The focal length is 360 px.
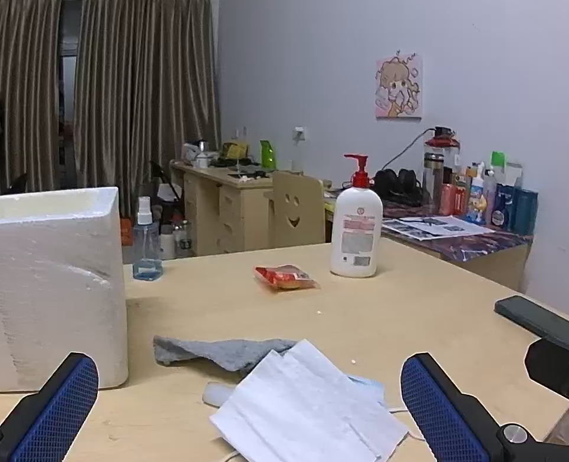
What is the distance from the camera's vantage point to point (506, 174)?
111.5 cm

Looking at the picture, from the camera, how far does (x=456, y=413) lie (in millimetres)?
75

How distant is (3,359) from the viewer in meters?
0.230

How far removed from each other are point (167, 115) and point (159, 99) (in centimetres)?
19.9

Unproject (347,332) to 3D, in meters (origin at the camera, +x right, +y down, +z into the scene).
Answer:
(0.076, 0.120, 0.418)

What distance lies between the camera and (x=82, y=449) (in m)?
0.203

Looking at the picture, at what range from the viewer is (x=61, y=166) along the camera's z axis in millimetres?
3154

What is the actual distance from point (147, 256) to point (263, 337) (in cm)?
24.7

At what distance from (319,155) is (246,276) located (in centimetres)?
170.6

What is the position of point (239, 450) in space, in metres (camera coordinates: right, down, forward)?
(-0.028, 0.147, 0.210)

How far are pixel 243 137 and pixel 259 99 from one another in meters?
0.458

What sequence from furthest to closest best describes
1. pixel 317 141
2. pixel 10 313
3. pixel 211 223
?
pixel 211 223 → pixel 317 141 → pixel 10 313

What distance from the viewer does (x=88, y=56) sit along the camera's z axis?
294.6 cm

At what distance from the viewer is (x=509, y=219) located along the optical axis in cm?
106.3

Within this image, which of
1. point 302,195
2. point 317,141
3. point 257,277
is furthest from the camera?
point 317,141

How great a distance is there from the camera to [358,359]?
0.361m

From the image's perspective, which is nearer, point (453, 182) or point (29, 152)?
point (453, 182)

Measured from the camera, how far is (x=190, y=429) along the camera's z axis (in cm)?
24.8

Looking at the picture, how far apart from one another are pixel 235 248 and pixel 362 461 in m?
1.839

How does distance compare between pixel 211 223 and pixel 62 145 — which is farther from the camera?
pixel 62 145

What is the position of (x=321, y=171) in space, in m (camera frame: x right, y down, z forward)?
(0.223, -0.356, 2.167)

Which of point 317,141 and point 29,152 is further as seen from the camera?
point 29,152

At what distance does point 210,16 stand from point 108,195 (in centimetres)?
393.8
